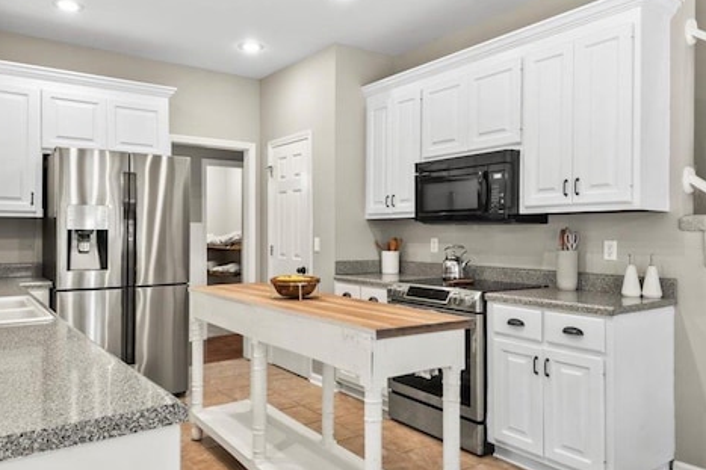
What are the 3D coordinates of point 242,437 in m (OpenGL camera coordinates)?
(-0.59, -1.08, -2.96)

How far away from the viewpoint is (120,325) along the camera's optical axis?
3.84 meters

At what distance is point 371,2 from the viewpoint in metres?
3.69

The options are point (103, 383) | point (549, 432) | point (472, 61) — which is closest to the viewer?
point (103, 383)

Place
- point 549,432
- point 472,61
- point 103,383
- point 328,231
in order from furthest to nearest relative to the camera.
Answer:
point 328,231
point 472,61
point 549,432
point 103,383

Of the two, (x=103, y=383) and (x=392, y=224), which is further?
(x=392, y=224)

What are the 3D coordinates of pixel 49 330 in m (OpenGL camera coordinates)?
(-1.05, -0.33, -1.87)

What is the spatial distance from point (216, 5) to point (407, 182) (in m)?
1.83

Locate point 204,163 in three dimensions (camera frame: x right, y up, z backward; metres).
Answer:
(-1.72, 0.83, -6.36)

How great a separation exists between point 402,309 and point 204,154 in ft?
15.1

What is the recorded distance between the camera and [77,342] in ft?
5.48

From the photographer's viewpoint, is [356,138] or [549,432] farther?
[356,138]

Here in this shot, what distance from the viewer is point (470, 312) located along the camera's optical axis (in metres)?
3.18

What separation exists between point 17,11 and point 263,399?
3.12 metres

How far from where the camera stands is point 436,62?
12.7ft

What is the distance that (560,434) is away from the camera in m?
2.81

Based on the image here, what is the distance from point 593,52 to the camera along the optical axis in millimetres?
3024

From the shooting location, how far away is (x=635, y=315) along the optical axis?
2747mm

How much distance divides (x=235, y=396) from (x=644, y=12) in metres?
3.54

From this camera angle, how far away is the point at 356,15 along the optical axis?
154 inches

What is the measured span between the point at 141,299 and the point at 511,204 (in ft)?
8.53

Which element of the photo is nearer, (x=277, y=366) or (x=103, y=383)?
(x=103, y=383)

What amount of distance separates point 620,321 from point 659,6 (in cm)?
161
